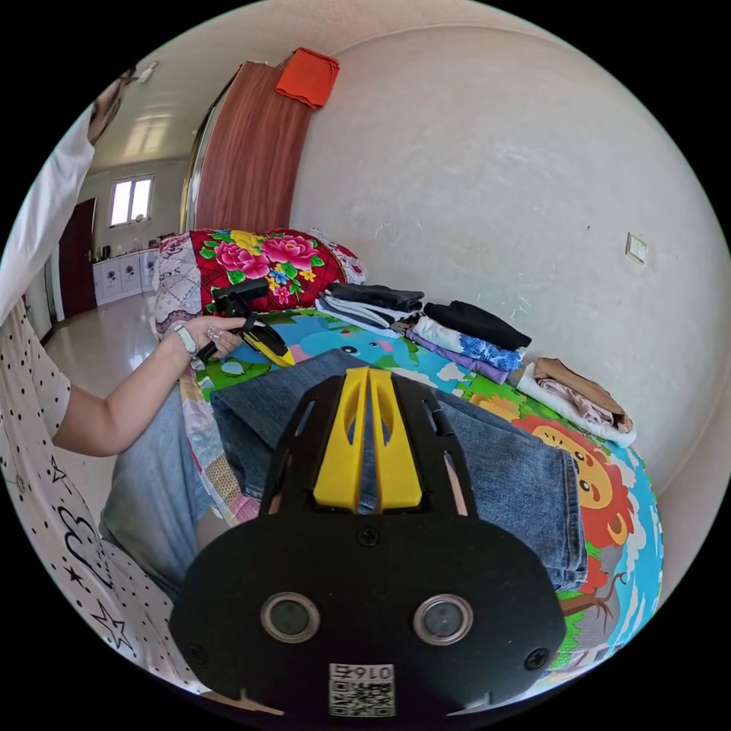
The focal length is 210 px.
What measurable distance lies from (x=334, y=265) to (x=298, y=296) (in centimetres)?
36.0

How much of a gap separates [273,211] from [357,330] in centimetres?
149.5

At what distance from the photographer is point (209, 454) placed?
34.8cm

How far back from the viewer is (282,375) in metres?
0.480

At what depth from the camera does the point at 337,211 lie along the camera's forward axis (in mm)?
1370

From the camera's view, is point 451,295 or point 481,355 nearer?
point 481,355

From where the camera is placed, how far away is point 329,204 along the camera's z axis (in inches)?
54.35

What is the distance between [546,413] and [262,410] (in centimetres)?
92.5

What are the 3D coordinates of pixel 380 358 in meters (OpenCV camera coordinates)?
(0.054, -0.051, 0.766)

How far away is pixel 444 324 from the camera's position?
0.879 m

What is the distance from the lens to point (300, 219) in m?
1.579

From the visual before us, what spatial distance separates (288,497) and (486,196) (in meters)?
1.455

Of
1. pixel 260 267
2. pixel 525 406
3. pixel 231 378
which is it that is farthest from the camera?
pixel 260 267

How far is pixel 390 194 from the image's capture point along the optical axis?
111.9cm

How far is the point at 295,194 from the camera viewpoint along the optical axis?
149.7 centimetres

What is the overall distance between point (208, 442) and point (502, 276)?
4.707 feet

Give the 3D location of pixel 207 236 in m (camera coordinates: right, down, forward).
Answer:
(-0.839, -0.720, 0.798)

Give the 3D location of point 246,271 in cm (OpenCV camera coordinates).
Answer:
(-55.8, -47.1, 83.5)

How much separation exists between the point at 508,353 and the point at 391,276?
952 mm

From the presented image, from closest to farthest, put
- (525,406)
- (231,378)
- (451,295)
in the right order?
(231,378) → (525,406) → (451,295)

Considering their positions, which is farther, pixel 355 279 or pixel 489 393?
pixel 355 279

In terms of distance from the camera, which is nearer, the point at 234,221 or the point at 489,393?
the point at 489,393

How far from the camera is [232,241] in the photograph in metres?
0.885
